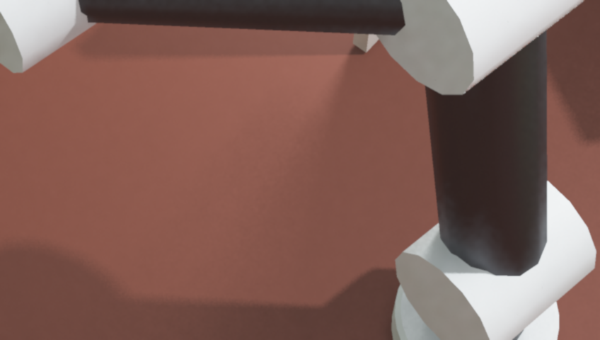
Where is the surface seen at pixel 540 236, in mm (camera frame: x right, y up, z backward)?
(153, -42, -908)

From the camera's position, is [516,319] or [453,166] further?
[516,319]

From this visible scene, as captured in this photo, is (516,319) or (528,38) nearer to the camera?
(528,38)

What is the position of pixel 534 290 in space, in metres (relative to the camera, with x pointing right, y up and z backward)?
(0.152, -0.078, -0.927)

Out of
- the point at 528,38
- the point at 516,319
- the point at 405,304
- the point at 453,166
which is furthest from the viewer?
the point at 405,304

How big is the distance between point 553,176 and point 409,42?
0.408 meters

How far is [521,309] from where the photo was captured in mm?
924

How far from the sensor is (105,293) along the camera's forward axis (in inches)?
42.29

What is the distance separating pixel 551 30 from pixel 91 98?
0.387m

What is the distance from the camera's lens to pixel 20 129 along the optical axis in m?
1.139

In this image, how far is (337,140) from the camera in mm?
1143

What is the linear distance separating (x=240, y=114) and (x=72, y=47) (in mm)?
153

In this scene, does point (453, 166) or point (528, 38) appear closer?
point (528, 38)

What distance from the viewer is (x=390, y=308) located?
3.528ft

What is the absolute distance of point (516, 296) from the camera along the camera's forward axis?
3.015 feet

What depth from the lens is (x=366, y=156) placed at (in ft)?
3.732

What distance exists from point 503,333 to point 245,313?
0.744ft

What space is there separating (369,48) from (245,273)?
0.226m

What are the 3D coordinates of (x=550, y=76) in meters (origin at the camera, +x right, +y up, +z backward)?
(0.207, 0.077, -1.179)

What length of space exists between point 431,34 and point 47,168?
0.476m

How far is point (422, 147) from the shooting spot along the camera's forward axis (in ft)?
3.749

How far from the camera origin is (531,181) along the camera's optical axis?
2.804 ft

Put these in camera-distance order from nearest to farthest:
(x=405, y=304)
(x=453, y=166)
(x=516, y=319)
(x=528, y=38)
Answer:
(x=528, y=38)
(x=453, y=166)
(x=516, y=319)
(x=405, y=304)
